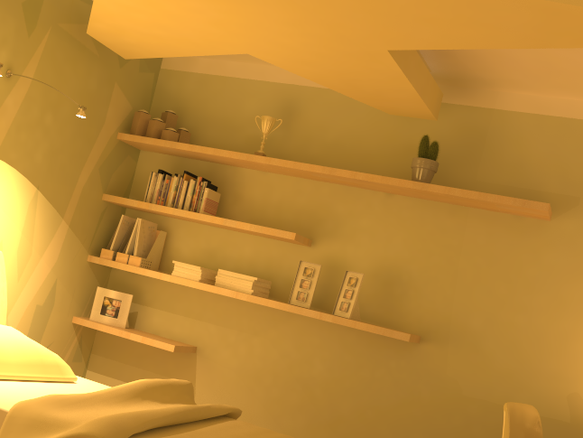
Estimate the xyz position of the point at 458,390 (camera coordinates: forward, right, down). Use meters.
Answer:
(4.40, 0.91, 0.94)

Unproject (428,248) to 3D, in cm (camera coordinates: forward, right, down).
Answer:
(459, 77, 17)

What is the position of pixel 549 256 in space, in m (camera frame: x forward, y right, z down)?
(4.37, 1.36, 0.20)

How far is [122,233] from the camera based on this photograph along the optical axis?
5.04 m

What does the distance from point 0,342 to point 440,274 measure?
241cm

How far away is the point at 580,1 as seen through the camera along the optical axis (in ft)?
8.92

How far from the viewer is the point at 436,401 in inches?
174

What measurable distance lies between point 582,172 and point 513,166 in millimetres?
346

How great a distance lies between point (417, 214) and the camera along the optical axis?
15.2ft

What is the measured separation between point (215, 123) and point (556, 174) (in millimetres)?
2079

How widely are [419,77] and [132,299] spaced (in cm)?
222

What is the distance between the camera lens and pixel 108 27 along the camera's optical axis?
4.15 m

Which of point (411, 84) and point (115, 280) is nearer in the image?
point (411, 84)

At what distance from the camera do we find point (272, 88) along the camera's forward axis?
508cm

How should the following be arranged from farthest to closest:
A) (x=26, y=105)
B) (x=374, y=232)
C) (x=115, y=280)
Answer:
(x=115, y=280) > (x=374, y=232) > (x=26, y=105)

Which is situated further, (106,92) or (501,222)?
(106,92)

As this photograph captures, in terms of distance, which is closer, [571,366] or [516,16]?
[516,16]

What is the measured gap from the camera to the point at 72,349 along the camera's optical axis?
16.4ft

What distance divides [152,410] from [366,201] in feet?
7.33

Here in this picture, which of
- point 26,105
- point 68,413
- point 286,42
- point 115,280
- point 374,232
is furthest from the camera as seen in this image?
point 115,280

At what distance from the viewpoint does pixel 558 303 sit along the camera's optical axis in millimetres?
4312

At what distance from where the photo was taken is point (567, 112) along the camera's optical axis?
4468mm

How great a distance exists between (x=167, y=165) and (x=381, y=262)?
1571mm
